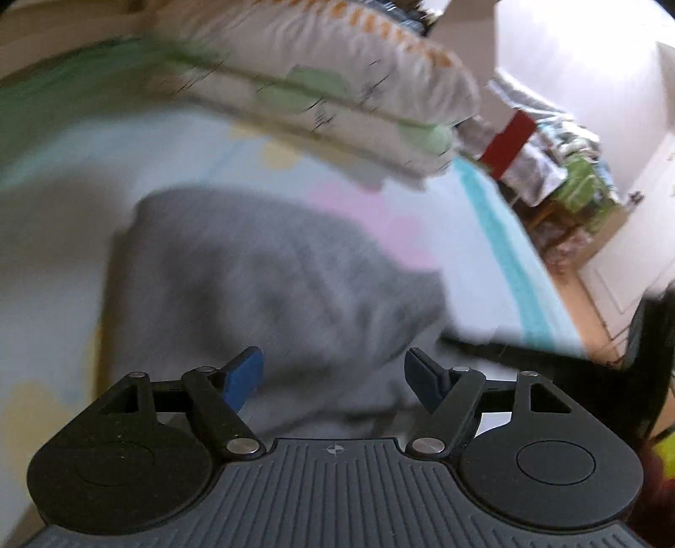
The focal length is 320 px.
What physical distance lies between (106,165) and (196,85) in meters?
0.27

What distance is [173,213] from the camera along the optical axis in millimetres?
219

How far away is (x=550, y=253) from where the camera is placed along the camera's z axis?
174.1 centimetres

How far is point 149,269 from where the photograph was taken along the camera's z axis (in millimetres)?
198

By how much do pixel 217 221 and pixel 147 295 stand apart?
3.10 inches

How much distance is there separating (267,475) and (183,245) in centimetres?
19.6

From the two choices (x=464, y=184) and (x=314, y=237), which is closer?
(x=314, y=237)

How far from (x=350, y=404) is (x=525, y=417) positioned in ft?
0.56

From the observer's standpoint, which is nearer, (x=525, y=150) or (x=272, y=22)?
(x=272, y=22)

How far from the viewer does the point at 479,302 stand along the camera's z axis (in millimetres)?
413

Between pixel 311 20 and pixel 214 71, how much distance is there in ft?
0.64

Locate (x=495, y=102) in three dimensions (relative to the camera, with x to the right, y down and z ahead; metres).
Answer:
(0.535, -0.609, 0.821)

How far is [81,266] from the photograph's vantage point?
0.20 metres

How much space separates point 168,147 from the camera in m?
0.35

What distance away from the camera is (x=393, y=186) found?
1.804ft

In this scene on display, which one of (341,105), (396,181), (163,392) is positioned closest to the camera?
(163,392)

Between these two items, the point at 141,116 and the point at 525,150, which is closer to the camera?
the point at 141,116

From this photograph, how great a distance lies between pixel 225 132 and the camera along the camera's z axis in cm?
43.6

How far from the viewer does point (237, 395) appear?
0.353 ft

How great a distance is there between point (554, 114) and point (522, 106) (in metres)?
0.25

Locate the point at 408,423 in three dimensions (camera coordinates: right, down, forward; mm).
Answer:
(60, 112, 234)

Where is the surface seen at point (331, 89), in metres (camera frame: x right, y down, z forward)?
(-0.005, -0.331, 0.461)

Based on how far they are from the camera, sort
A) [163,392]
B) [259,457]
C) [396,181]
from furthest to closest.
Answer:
[396,181]
[163,392]
[259,457]
